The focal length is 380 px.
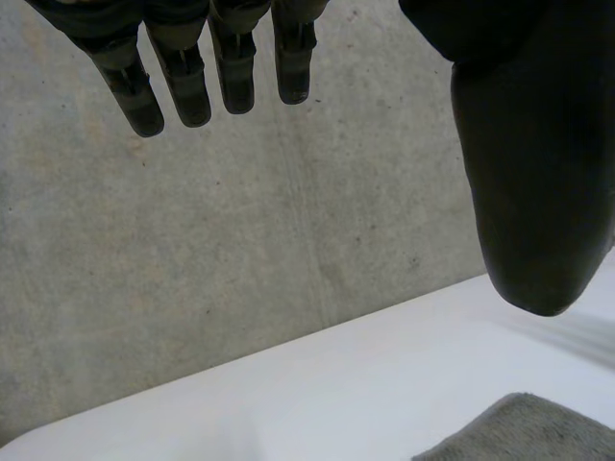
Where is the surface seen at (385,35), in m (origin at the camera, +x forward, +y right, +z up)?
(0.726, 0.150, 0.385)

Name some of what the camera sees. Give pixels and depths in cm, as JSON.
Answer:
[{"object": "towel", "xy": [524, 430], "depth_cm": 29.4}]

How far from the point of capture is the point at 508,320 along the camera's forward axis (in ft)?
1.964

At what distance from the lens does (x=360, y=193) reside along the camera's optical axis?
738 millimetres

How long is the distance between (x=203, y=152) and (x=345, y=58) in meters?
0.320

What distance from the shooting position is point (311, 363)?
0.607m

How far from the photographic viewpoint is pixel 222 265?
670 millimetres

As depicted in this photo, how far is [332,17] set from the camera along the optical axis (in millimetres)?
692

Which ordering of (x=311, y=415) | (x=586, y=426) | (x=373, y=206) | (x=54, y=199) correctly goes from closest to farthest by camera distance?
(x=586, y=426) → (x=311, y=415) → (x=54, y=199) → (x=373, y=206)

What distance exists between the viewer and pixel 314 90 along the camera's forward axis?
0.693 meters

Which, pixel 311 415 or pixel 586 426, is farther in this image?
pixel 311 415

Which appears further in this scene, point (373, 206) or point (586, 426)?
point (373, 206)

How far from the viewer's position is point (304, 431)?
1.455 ft

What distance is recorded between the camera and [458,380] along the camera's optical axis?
468 millimetres

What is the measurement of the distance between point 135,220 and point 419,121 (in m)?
0.570

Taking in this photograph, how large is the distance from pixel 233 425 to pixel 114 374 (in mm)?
272

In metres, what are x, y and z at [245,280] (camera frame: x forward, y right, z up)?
(0.684, -0.114, -0.086)

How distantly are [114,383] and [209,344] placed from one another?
16.6 cm
